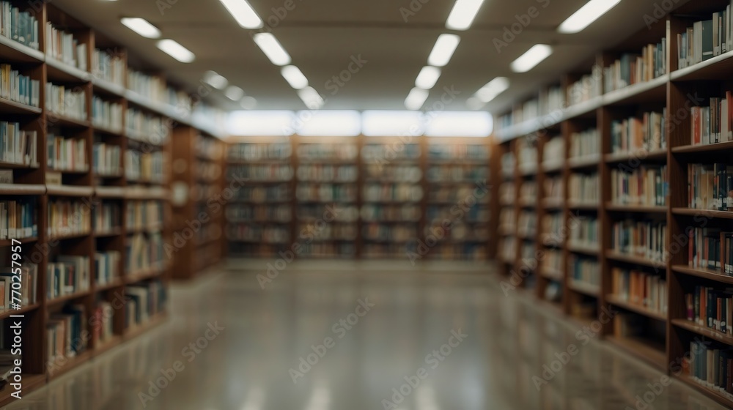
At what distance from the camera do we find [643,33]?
549 centimetres

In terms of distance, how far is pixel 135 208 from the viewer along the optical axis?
6.57 metres

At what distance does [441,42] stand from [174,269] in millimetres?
6052

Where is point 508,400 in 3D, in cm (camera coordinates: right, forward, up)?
(103, 414, -142)

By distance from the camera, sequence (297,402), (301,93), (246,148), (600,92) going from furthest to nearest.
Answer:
(246,148), (301,93), (600,92), (297,402)

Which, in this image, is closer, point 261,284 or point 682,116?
point 682,116

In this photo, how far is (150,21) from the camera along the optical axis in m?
5.33

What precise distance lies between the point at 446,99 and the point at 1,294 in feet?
24.2

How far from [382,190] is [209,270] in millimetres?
3917

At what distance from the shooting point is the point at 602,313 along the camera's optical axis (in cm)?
614

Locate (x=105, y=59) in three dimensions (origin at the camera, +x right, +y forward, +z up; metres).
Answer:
(-2.64, 5.79, 1.47)

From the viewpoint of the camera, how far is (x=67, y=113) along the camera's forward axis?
5.05 metres

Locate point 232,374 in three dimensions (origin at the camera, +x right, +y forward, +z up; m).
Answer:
(-1.12, 4.77, -1.42)

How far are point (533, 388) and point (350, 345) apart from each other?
2.00 metres

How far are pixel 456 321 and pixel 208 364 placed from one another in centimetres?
316

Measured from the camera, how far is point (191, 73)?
777 cm

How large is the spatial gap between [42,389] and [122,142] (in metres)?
2.70

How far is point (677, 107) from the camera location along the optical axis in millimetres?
4707

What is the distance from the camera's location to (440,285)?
10.0 m

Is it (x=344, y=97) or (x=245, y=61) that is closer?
(x=245, y=61)

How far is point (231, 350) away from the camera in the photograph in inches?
219

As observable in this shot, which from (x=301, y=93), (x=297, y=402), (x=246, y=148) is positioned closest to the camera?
(x=297, y=402)

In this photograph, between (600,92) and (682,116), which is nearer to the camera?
(682,116)
